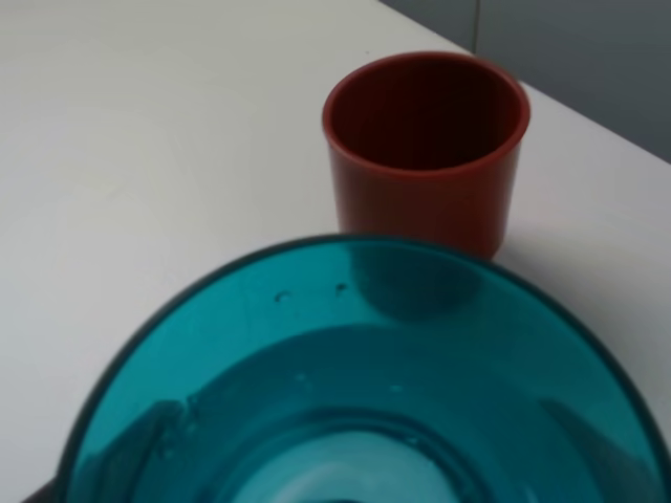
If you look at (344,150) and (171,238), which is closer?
(344,150)

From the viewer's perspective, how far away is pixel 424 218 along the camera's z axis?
24.9cm

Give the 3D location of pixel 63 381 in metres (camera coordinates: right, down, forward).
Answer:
(-0.123, 0.058, 0.290)

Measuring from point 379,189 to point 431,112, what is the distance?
0.246 ft

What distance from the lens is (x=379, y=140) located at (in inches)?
11.87

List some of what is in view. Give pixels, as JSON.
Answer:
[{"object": "teal cup", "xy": [367, 389]}, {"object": "red cup", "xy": [425, 152]}]

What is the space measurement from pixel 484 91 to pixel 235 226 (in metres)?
0.145

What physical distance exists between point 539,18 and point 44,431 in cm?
44.2

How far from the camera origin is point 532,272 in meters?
0.310

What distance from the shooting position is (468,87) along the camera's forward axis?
28.5cm

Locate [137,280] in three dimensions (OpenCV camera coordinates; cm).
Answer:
(-10.1, 1.4, 32.3)

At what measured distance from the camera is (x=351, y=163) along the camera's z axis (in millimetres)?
245

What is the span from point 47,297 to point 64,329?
2.4 centimetres

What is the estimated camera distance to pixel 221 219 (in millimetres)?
345

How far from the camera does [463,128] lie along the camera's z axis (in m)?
0.299

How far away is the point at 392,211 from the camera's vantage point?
0.250m
